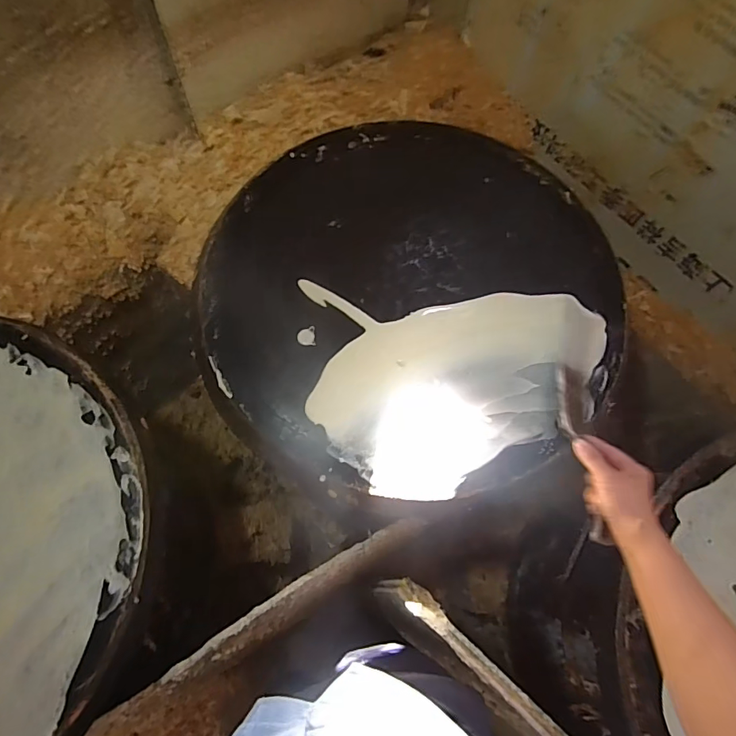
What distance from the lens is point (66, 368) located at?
24.28 inches

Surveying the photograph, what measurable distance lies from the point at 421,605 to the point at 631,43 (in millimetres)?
952

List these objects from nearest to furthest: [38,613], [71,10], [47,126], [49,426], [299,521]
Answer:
[38,613] → [49,426] → [71,10] → [47,126] → [299,521]

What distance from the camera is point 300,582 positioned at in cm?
62.3

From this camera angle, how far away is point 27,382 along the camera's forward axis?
60.1 cm

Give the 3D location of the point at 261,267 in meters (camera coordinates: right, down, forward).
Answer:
(-0.157, -0.143, 0.674)

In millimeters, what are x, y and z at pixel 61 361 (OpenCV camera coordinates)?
(-428, -6, 622)

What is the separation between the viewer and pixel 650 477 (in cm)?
50.1

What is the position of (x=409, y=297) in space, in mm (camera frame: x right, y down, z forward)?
(59, -98, 671)

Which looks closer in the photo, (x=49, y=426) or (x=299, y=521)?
(x=49, y=426)

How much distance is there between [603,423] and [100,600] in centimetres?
66.2

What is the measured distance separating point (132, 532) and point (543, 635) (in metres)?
0.729

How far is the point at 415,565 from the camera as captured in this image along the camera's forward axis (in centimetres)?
123.5

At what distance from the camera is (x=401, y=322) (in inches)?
25.56

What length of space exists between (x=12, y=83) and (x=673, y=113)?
1.055 m

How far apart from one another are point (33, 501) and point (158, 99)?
73.9 centimetres

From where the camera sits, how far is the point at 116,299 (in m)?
0.867

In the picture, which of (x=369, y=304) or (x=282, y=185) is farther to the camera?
(x=282, y=185)

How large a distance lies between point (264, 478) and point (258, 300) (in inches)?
28.50

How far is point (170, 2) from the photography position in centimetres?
72.9

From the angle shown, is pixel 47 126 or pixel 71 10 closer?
pixel 71 10

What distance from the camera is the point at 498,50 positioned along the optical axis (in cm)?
100.4

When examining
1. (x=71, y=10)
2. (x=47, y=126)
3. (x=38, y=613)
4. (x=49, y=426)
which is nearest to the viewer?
(x=38, y=613)
